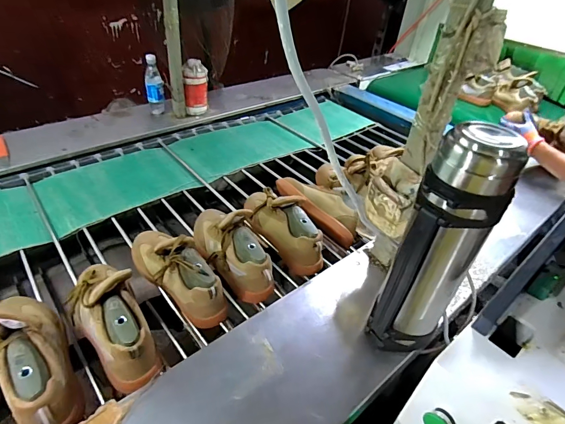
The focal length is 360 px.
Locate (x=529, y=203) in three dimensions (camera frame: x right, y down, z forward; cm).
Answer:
(72.9, -2.5, 109.0)

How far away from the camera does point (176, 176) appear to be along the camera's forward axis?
108.8 cm

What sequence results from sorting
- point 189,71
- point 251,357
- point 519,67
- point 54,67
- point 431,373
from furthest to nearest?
point 54,67 > point 519,67 > point 189,71 > point 251,357 > point 431,373

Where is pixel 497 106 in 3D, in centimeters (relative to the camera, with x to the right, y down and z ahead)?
(100.0, -49.4, 172.1)

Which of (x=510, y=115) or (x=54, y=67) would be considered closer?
(x=510, y=115)

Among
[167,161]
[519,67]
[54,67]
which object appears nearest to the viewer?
[167,161]

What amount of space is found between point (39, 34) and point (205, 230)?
6.386 feet

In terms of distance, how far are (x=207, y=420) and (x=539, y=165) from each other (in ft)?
4.016

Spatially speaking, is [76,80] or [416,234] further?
[76,80]

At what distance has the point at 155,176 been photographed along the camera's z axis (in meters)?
1.084

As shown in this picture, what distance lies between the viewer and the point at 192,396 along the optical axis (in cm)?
56.1

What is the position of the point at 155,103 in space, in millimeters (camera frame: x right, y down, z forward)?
(-462, -393, 1299)

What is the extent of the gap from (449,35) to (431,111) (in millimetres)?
114

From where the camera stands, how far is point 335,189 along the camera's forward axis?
980 millimetres

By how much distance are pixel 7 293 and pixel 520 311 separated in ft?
4.295

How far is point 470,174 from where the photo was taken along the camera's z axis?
0.463m

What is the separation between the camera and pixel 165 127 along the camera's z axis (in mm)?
1337

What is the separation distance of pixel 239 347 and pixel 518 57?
6.585 ft

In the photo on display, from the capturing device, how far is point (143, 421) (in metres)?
0.527

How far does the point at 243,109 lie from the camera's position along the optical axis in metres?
1.493

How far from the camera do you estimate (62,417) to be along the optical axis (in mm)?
516

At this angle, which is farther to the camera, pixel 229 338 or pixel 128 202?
pixel 128 202

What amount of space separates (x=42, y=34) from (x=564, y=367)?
2587 millimetres
